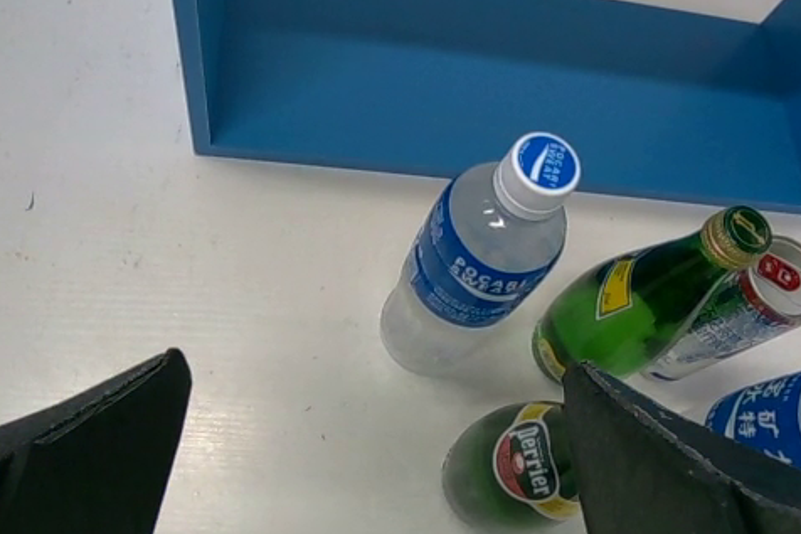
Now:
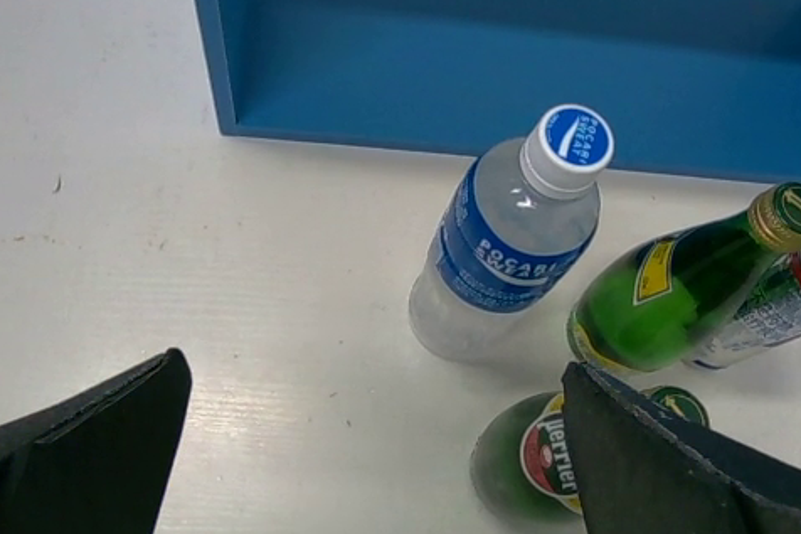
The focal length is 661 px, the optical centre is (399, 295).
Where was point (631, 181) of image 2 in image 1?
[592, 202]
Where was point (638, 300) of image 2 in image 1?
[600, 315]
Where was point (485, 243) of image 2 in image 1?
[460, 261]
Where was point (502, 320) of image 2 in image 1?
[473, 335]
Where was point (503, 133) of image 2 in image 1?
[474, 157]
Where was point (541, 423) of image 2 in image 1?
[512, 432]
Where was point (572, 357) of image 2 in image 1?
[538, 371]
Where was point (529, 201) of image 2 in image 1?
[501, 221]
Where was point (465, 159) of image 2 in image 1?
[435, 181]
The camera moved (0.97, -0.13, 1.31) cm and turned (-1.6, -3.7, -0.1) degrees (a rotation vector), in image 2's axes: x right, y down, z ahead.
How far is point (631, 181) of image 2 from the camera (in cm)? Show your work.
Same point in image 1: (592, 202)
Lens distortion: small
Without the rotation = (592, 202) rotated by (1.6, 3.7, 0.1) degrees = (640, 181)
Shift in x = 640 − 631 = 9 px, too small to triangulate
Depth by eye ≈ 48.8 cm
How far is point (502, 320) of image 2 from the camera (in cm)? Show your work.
Same point in image 1: (473, 335)
Lens distortion: small
Without the rotation = (473, 335) rotated by (1.6, 3.7, 0.1) degrees = (516, 317)
Shift in x = 516 − 502 = 14 px
Pixels from centre = 516 − 399 = 117 px
Depth = (focal length × move right − pixels from centre × move ahead) / shift = (661 × 0.97 − 117 × 1.31) / 14 = (641.17 − 153.27) / 14 = 487.9 / 14 = 34.9 cm
